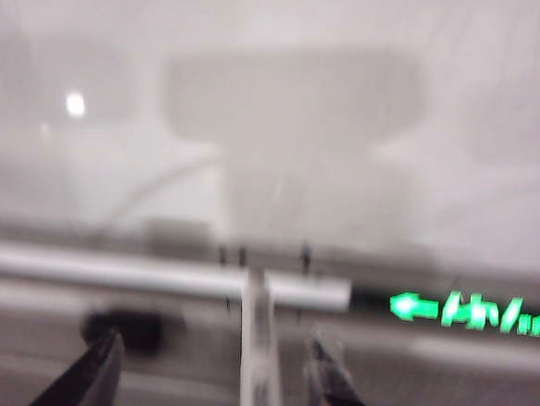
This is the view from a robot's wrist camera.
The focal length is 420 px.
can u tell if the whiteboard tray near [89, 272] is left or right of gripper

Left.

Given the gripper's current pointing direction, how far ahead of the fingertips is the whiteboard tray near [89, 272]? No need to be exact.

About 10 centimeters.

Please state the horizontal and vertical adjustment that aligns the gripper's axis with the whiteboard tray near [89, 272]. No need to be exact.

8 centimeters left and 7 centimeters down.

